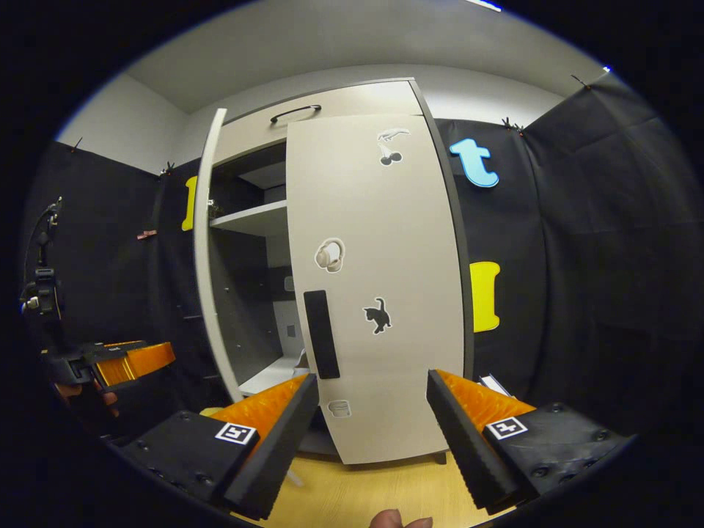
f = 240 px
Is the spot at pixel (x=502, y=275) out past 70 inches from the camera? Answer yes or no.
no
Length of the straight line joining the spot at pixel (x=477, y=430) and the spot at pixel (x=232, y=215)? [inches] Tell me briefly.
My estimate is 20.8 inches.
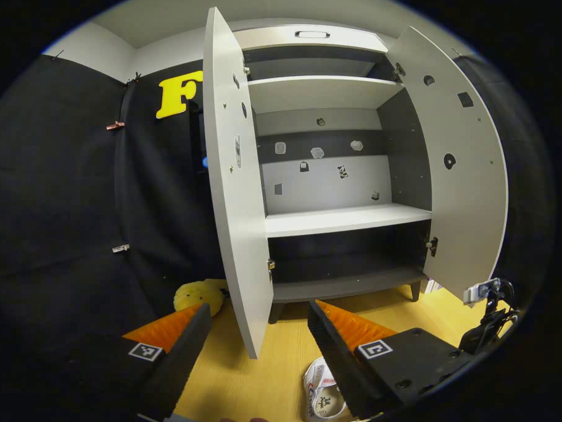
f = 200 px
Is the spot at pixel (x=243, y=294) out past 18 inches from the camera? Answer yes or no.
no
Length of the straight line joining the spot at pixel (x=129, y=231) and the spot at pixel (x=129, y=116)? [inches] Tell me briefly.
My estimate is 28.8 inches.
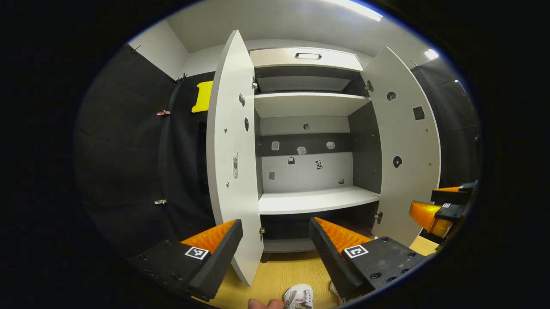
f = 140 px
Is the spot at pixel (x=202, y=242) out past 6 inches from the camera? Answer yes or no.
no
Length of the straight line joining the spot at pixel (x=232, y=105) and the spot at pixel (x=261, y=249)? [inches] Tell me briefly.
My estimate is 19.5 inches.
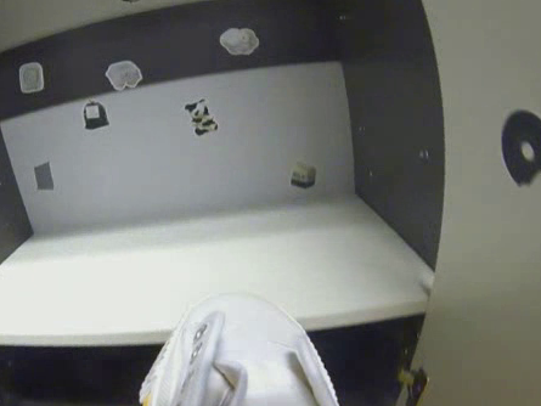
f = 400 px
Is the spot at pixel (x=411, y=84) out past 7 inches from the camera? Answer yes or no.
yes
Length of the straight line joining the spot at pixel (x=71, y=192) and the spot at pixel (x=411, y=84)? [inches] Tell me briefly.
My estimate is 18.7 inches.
